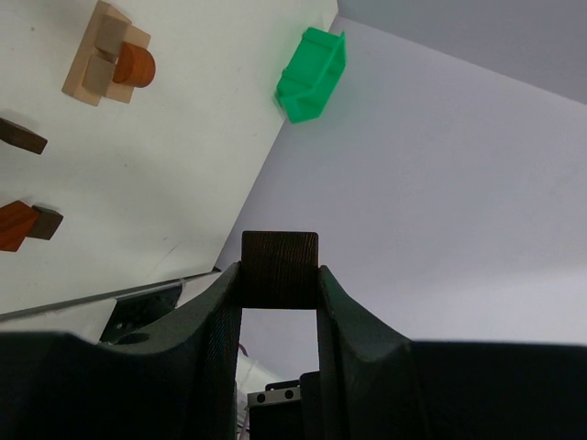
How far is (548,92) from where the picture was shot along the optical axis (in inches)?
30.30

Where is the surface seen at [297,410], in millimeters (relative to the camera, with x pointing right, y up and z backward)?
(4, -131, -249)

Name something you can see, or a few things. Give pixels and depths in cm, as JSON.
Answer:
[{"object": "wood block tower", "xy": [105, 54], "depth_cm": 31.7}]

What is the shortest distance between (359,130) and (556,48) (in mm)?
396

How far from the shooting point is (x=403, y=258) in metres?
0.82

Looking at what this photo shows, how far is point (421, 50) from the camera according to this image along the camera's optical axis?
32.76 inches

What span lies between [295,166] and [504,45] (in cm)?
49.9

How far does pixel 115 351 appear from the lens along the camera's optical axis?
0.04 metres

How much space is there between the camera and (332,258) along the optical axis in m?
0.86

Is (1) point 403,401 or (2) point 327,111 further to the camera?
(2) point 327,111

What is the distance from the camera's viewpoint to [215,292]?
103mm

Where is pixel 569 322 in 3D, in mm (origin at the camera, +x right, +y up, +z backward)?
(580, -209, -742)

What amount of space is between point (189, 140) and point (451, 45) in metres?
0.62

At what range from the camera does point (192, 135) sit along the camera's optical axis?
543mm

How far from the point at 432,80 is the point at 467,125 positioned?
0.13m

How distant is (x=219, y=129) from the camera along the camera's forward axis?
607 millimetres

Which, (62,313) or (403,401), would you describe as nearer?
(403,401)
